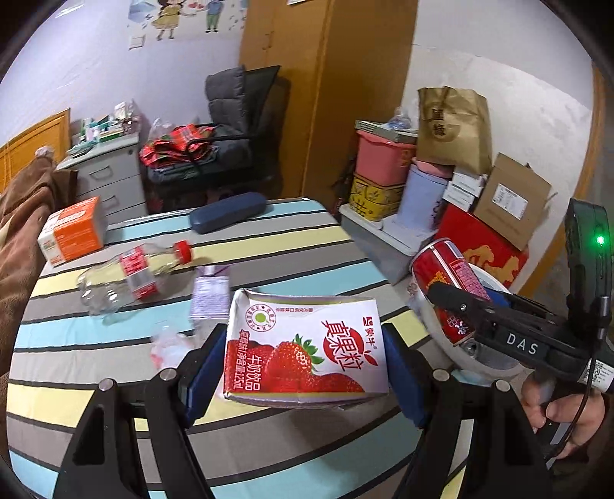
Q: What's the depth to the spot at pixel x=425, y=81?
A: 75.8 cm
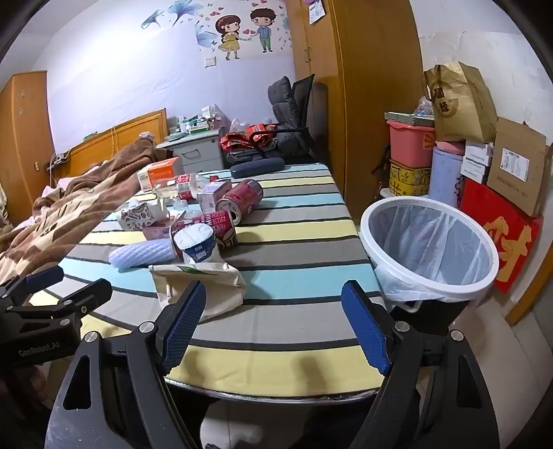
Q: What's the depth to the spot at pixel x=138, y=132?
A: 130.2 cm
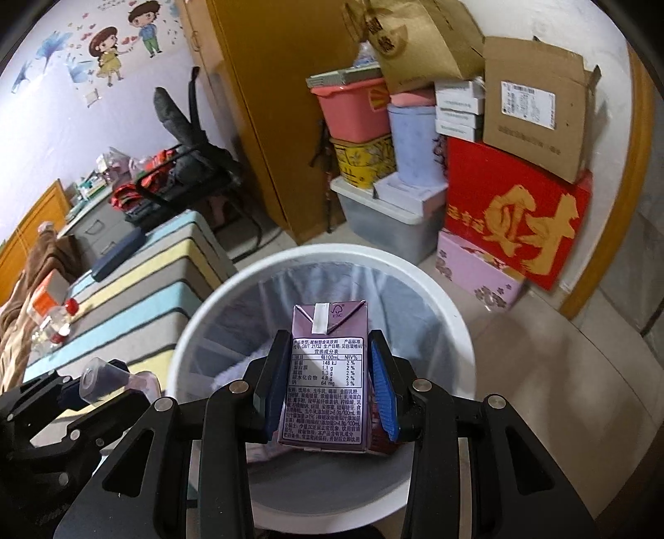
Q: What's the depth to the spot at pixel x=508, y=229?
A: 52.6 cm
